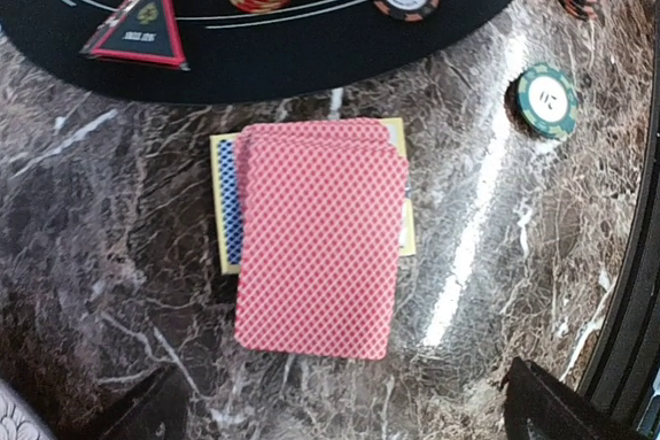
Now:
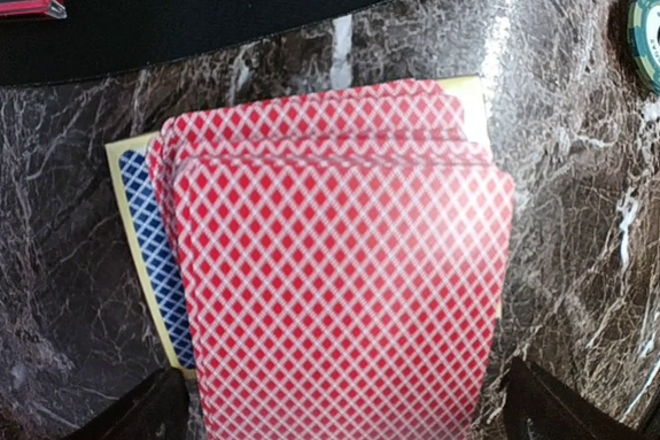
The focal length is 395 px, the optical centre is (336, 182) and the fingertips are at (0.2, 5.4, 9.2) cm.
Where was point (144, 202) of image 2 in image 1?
[227, 166]
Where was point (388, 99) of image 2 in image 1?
[351, 125]
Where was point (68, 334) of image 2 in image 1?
[149, 257]
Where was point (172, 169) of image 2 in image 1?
[249, 144]
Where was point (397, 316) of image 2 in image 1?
[351, 230]
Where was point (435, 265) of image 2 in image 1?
[366, 199]
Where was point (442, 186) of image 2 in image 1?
[370, 160]
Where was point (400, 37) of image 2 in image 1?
[367, 101]
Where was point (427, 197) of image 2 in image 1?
[362, 164]
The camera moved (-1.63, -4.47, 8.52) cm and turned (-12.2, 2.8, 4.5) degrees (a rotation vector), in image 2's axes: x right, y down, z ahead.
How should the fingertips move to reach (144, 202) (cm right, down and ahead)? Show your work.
In image 1: (227, 166)
Lens distortion: large, but it has little effect on this depth
Without the rotation = (227, 166) rotated by (12.2, -2.8, -4.5) degrees = (198, 89)
Parallax in y = 89 - 202 = -113 px
Pixels from centre = 89 - 182 = -93 px
Depth = (focal length * move down - pixels from centre * move ahead) / parallax = (395 * (-4.47) - (-93) * 8.52) / (-113) = (-1765.65 - (-792.36)) / (-113) = -973.29 / (-113) = 8.6 cm
Right of the camera ≈ -4.6 cm
Down from the camera ≈ 0.5 cm
Offset = (right, down, depth) - fingertips = (-4.6, 0.5, 8.6) - (0.2, 5.4, 9.2) = (-4.8, -4.9, -0.6) cm
Would closing now pinch that exact spot? no
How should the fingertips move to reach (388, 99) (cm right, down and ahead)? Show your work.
In image 1: (351, 125)
Lens distortion: small
Without the rotation = (351, 125) rotated by (12.2, -2.8, -4.5) degrees = (324, 35)
Parallax in x = 324 - 388 = -64 px
Pixels from centre = 324 - 336 = -12 px
Depth = (focal length * move right - pixels from centre * move ahead) / parallax = (395 * (-1.63) - (-12) * 8.52) / (-64) = (-643.85 - (-102.24)) / (-64) = -541.61 / (-64) = 8.5 cm
Right of the camera = (x - centre x) * depth / focal length = (388 - 336) * 8.5 / 395 = 1.1 cm
Down from the camera = (y - centre y) * depth / focal length = (99 - 182) * 8.5 / 395 = -1.8 cm
Offset = (right, down, depth) - fingertips = (1.1, -1.8, 8.5) - (0.2, 5.4, 9.2) = (0.9, -7.2, -0.7) cm
Would closing now pinch that exact spot? no
